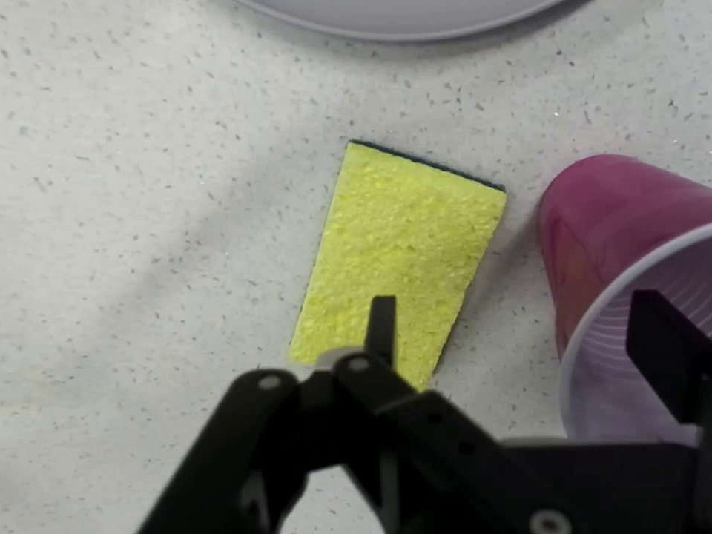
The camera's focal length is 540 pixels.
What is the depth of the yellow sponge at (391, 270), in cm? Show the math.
Actual span ≈ 6.7 cm
Opposite edges: (318, 249), (465, 292)
Span in pixels = sqrt((465 - 318)^2 + (292 - 249)^2) = 153 px
Depth = focal length * actual span / span in pixels = 540 * 6.7 / 153 = 23.6 cm
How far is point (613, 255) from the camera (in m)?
0.14
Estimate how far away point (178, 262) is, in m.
0.26
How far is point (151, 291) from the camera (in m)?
0.26
